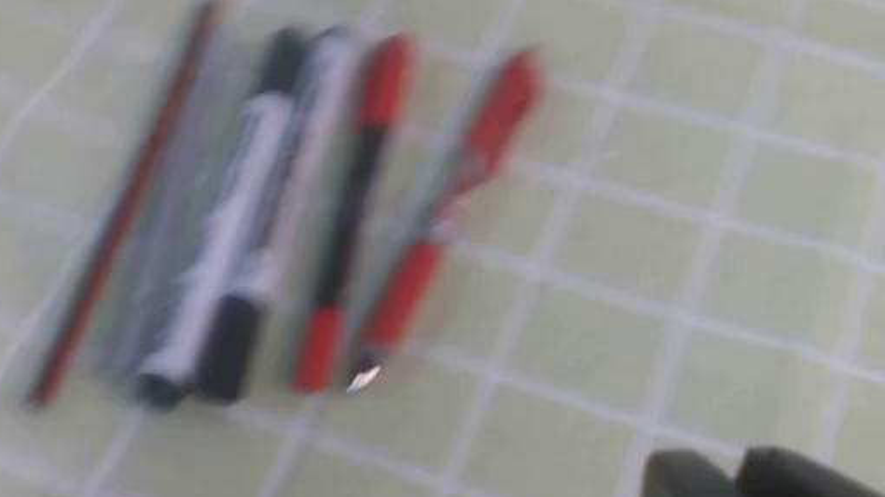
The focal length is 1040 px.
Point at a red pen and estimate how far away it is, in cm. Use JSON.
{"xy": [514, 94], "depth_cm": 35.9}
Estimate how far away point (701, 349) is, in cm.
31.3
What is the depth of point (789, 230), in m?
0.333
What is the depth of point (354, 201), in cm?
34.0
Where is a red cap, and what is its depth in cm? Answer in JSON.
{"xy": [392, 68], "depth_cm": 36.4}
